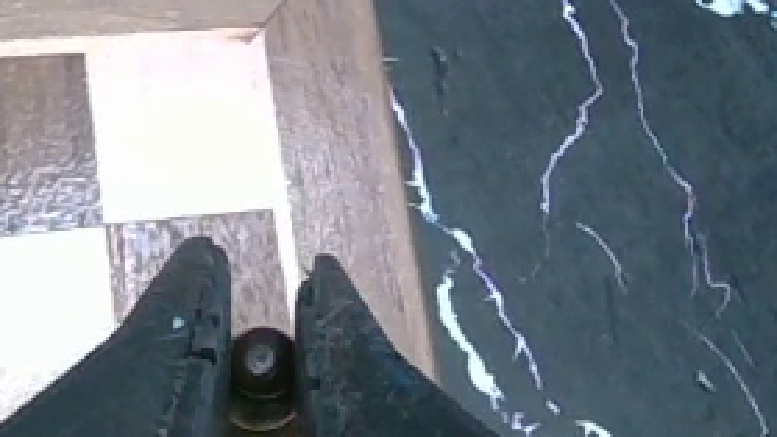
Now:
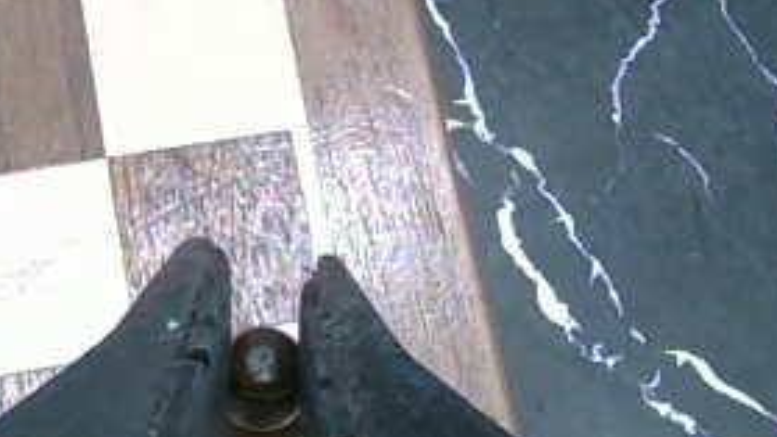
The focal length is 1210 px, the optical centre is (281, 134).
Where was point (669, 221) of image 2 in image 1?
[585, 304]
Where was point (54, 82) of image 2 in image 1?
[58, 149]
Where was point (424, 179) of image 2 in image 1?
[388, 259]
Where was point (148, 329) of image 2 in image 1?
on the gripper
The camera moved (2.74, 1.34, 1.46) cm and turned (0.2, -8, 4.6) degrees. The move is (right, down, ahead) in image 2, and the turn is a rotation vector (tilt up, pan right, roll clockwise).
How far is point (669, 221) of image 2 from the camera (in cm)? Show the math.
Same point in image 1: (585, 304)
Lens distortion: small
With the camera's turn undone = (585, 304) rotated by (-0.2, 8, -4.6) degrees = (786, 283)
Shift in x = 786 - 669 = 117 px
Pixels from centre = 786 - 281 = 505 px
Depth = (focal length · move right - pixels from centre · move ahead) / shift = (1210 · 2.74 - 505 · 1.46) / 117 = (3315.4 - 737.3) / 117 = 2578.1 / 117 = 22.0 cm
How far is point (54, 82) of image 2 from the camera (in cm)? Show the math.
Same point in image 1: (58, 149)
Lens distortion: small
With the camera's turn undone = (58, 149) rotated by (-0.2, 8, -4.6) degrees = (231, 164)
Shift in x = 231 - 54 = 177 px
Pixels from centre = 231 - 281 = -50 px
Depth = (focal length · move right - pixels from centre · move ahead) / shift = (1210 · 2.74 - (-50) · 1.46) / 177 = (3315.4 - (-73)) / 177 = 3388.4 / 177 = 19.1 cm
